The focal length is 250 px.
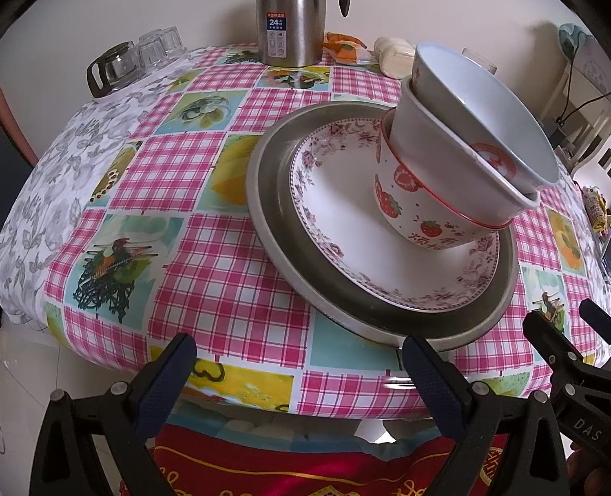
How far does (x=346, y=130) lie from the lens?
206mm

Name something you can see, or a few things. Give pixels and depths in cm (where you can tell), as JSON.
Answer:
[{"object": "grey metal plate", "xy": [270, 213], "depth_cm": 14.6}, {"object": "glass pot", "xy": [115, 68]}, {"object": "steel thermos jug", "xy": [291, 25]}, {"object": "strawberry bowl", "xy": [417, 205], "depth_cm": 13.2}, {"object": "white bowl", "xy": [433, 148], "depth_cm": 10.3}, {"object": "pale blue bowl", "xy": [486, 107]}]

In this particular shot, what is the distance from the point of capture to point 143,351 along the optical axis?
0.510ft

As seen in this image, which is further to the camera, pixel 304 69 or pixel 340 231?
pixel 304 69

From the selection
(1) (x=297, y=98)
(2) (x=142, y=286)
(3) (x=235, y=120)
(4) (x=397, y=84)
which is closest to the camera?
(2) (x=142, y=286)

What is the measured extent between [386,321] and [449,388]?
63mm

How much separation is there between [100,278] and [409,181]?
0.849 feet

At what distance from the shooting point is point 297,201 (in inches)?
6.02

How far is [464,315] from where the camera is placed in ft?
0.43

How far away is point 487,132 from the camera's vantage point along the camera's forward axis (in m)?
0.07

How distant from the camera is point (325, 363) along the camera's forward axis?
159mm

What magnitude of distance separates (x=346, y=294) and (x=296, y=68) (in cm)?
44.0

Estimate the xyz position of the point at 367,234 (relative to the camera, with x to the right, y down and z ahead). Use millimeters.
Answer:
(44, -10, 175)

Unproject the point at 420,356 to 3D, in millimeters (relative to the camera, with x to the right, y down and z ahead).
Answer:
(46, 42, 85)

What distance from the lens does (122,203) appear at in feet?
0.75

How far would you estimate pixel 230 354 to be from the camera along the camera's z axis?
15.8cm

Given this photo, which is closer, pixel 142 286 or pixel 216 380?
pixel 216 380

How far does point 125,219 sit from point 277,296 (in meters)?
0.19
